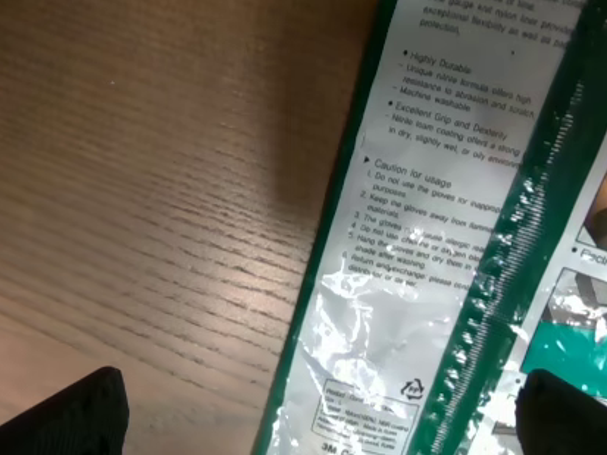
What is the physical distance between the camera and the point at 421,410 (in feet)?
0.54

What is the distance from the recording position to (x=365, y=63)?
0.14 meters

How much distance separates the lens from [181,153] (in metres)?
0.17

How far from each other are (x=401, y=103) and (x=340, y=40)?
0.095 feet

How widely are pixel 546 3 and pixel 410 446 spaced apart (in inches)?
5.83

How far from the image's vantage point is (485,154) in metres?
0.14

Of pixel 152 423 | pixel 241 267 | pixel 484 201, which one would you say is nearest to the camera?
pixel 484 201

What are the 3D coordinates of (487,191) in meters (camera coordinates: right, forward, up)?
(0.056, 0.144, 0.011)

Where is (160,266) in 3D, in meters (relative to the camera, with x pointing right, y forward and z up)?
(-0.052, 0.176, -0.014)

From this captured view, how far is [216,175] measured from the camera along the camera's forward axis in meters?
0.17

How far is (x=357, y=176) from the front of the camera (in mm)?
150

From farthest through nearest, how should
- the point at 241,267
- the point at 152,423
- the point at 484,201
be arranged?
the point at 152,423
the point at 241,267
the point at 484,201

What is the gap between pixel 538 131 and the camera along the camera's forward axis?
0.14m

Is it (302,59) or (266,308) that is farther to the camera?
(266,308)

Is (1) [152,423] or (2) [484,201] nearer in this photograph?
(2) [484,201]

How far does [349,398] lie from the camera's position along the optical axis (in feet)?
0.55

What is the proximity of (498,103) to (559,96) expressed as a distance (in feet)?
0.06

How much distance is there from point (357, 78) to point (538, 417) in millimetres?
108

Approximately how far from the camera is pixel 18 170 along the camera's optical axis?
0.17 meters

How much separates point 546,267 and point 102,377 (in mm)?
128

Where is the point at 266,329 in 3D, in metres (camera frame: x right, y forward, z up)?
(-0.013, 0.176, -0.038)

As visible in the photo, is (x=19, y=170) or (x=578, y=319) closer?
(x=578, y=319)

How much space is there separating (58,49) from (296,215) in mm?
98
